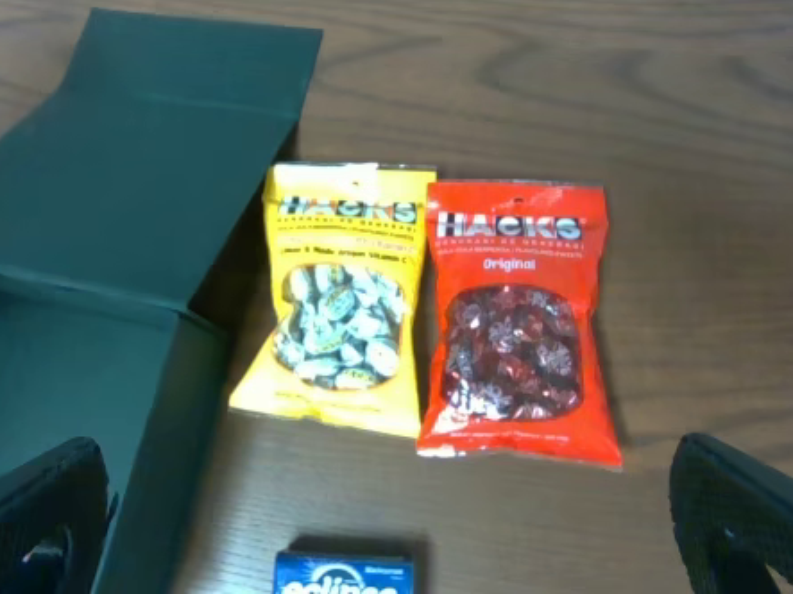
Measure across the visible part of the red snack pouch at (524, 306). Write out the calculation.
Physical size ≈ 16.2 cm
Edge pixels: (519, 451), (529, 183)
Size in pixels = √((529 - 519)² + (451 - 183)²) = 268 px
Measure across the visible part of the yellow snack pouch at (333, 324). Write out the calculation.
Physical size ≈ 16.5 cm
Edge pixels: (323, 422), (350, 164)
Size in pixels = √((350 - 323)² + (422 - 164)²) = 259 px
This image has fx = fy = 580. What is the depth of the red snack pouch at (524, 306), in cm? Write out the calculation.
Distance = focal length · physical size / size in pixels = 580 · 16.2 / 268 = 35.1 cm
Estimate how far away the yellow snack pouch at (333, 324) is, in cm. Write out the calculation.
Distance = focal length · physical size / size in pixels = 580 · 16.5 / 259 = 36.9 cm
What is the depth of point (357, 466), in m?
0.349
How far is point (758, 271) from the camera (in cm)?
35.5
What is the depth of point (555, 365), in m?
0.325
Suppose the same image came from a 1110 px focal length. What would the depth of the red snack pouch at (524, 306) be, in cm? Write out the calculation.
Distance = focal length · physical size / size in pixels = 1110 · 16.2 / 268 = 67.1 cm
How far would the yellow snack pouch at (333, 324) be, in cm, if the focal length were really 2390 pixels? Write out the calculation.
Distance = focal length · physical size / size in pixels = 2390 · 16.5 / 259 = 152.3 cm
